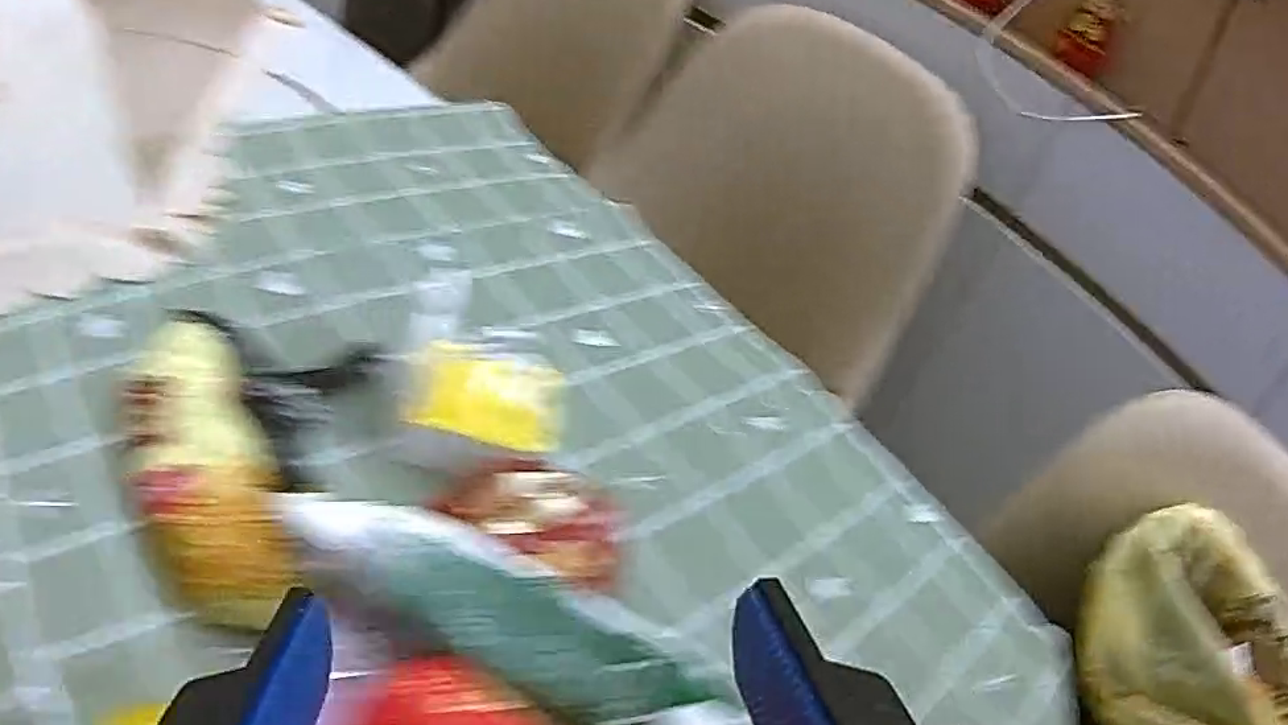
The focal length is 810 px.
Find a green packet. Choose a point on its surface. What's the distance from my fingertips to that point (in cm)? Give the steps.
Where the fingertips would meet: pixel (525, 618), depth ≈ 13.1 cm
Green packet: pixel (437, 573), depth ≈ 24.4 cm
Ahead = object depth − fingertip depth = 24.4 − 13.1 = 11.3 cm
Right of the fingertips ≈ -2.7 cm
Down from the fingertips ≈ 1.6 cm
Total distance = √(ahead² + right² + down²) = √(11.3² + (-2.7)² + 1.6²) = 11.7 cm
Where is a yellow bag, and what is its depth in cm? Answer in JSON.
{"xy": [1198, 668], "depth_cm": 29.4}
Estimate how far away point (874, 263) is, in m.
0.86
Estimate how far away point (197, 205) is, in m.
0.44
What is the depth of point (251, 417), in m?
0.32
